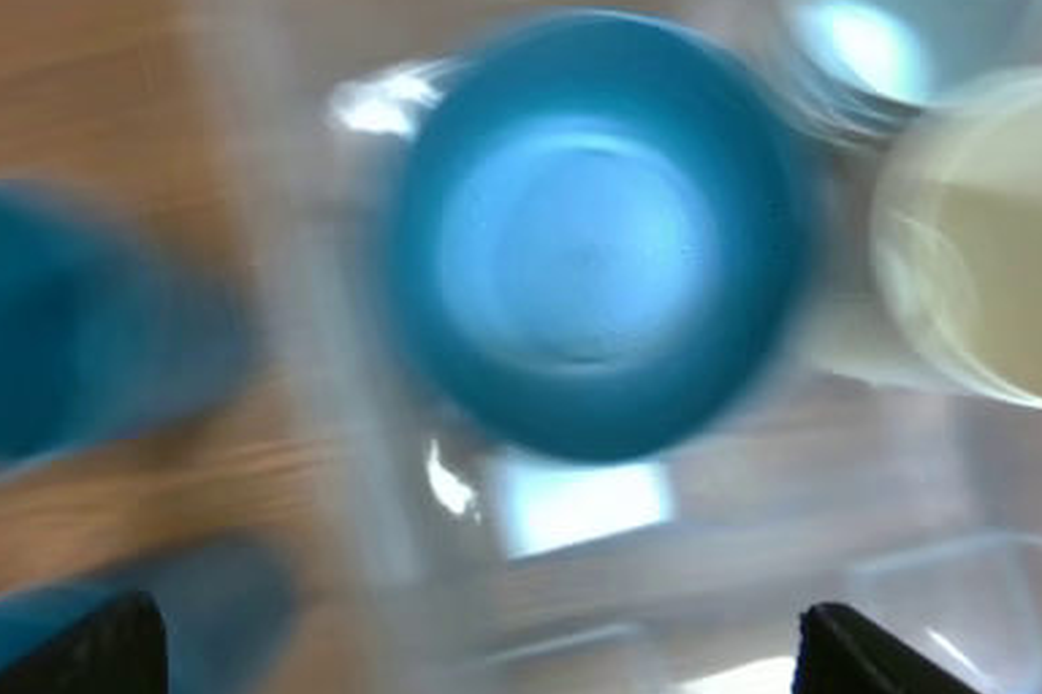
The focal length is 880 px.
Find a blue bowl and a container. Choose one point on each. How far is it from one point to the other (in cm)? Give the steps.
Blue bowl: at (603, 237), depth ≈ 38.4 cm
Container: at (584, 595), depth ≈ 41.0 cm
Gap across the image ≈ 16.4 cm
Depth gap = 41.0 − 38.4 = 2.6 cm
Total distance = √(gap across the image² + depth gap²) = √(16.4² + 2.6²) = 16.6 cm
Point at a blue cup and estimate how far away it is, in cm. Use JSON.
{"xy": [47, 337], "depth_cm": 35.5}
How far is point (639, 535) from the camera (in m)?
0.409
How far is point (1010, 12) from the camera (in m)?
0.268
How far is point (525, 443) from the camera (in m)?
0.330
